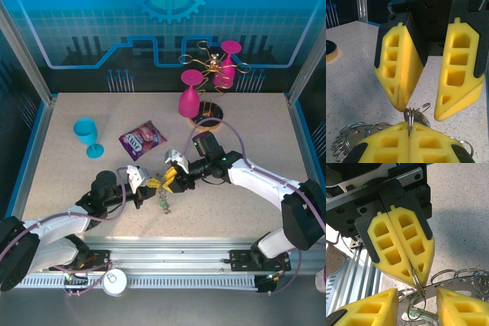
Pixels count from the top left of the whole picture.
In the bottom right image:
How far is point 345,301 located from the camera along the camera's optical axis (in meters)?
0.305

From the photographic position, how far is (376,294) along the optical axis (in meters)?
0.081

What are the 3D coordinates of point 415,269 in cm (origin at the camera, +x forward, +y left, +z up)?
(9.9, -0.6, -1.8)

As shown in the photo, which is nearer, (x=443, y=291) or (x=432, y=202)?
(x=443, y=291)

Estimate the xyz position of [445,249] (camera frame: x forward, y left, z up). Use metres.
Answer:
(0.286, -0.083, -0.011)

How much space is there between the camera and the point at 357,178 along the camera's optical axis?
0.114 m

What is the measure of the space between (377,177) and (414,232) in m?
0.065

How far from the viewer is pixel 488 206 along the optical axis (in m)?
0.308

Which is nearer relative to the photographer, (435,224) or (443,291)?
(443,291)

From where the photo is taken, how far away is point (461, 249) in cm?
27.2

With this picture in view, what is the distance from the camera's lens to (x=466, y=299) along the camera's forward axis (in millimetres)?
70

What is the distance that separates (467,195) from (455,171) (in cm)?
13.7

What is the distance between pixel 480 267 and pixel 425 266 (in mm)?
188

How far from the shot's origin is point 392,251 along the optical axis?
0.330 feet

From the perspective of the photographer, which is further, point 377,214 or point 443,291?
point 377,214

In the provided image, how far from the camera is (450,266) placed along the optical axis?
10.25 inches

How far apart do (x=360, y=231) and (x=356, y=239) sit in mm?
57
